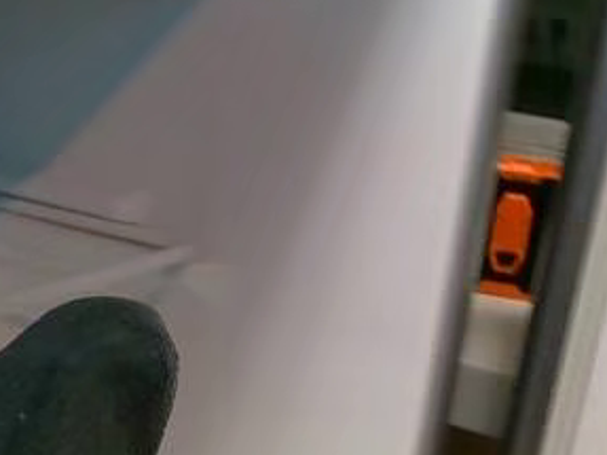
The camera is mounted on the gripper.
Q: I'm checking: the spot at pixel 432,373 further than 70cm from the camera?
A: no
Q: Tell me the distance from the viewpoint to the spot at pixel 153,409.
A: 9.3cm
Q: Identify whichever of the spot at pixel 474,87 and the spot at pixel 20,225 lies farther from the camera.
A: the spot at pixel 20,225
Q: Is it more than 14cm from the camera to the spot at pixel 436,176?
A: yes
Q: Please compute the straight-line distance between the spot at pixel 474,87 and the spot at pixel 140,288.
A: 15.0cm
Q: Let me know the depth of the spot at pixel 140,288.
A: 33.7cm
Q: Report the depth value at the spot at pixel 216,426.
A: 33.2cm
Q: If I drew a straight line from the spot at pixel 153,409 to the spot at pixel 432,373, how long would it be?
A: 21.3cm
